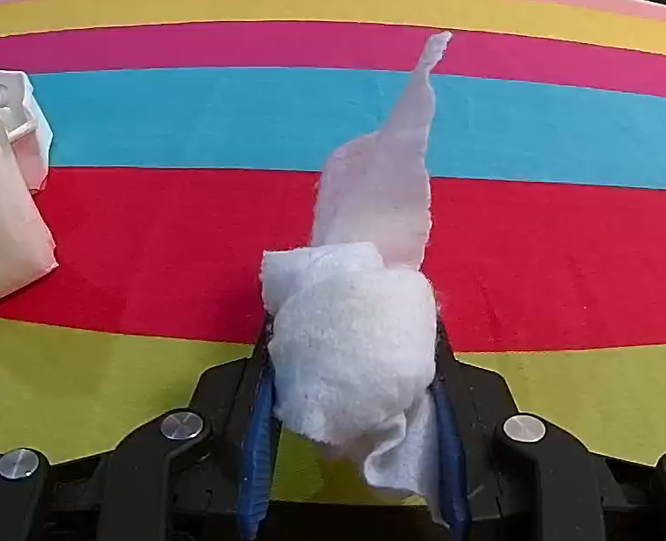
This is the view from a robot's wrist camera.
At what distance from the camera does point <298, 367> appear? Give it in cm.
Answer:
9.3
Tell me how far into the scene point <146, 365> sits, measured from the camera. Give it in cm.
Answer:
14.1
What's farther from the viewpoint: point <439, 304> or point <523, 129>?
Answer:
point <523, 129>
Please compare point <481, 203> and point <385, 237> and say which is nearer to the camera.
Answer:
point <385, 237>
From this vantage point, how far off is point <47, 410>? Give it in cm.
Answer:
13.1
